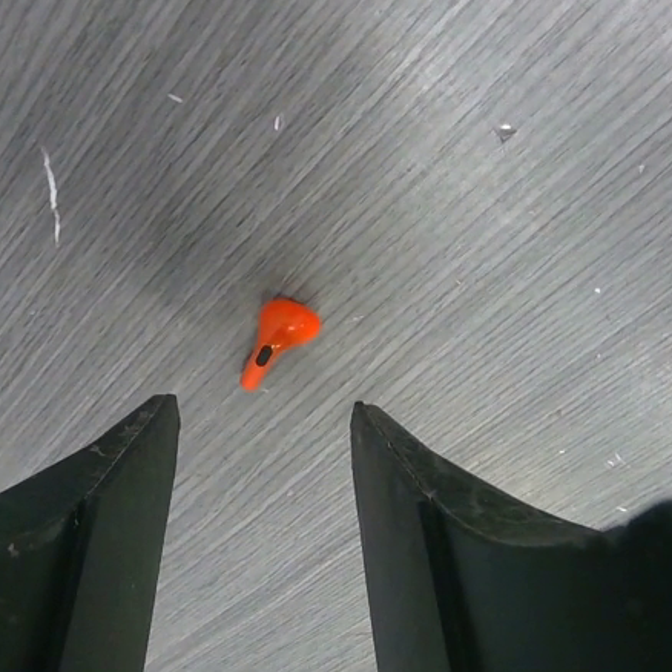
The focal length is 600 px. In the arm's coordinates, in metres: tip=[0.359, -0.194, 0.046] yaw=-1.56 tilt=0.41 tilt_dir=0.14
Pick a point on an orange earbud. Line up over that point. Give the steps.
Orange earbud: at (289, 326)
Spot straight below the gripper: (265, 371)
Error right in the image ≈ 0.006 m
Error up in the image ≈ 0.015 m
Image right, in the arm's axes = (cos(yaw), sin(yaw)) = (cos(-1.56), sin(-1.56)) = (0.011, -1.000)
Image up, in the arm's axes = (-sin(yaw), cos(yaw)) = (1.000, 0.011)
Move = error right · image right + error up · image up = 0.006 · (0.011, -1.000) + 0.015 · (1.000, 0.011) = (0.015, -0.006) m
Target = tip + move = (0.359, -0.194) + (0.015, -0.006) = (0.374, -0.200) m
Distance to move = √(0.015² + (-0.006)²) = 0.016 m
Lined up before moving (within 0.02 m)? 0.016 < 0.02, so yes
